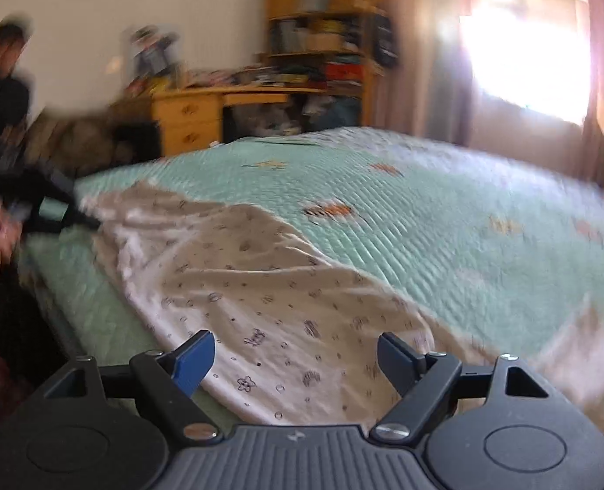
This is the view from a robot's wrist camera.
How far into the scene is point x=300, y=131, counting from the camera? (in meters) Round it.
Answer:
~2.5 m
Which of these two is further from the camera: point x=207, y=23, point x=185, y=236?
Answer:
point x=207, y=23
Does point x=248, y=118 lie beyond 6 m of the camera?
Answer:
no
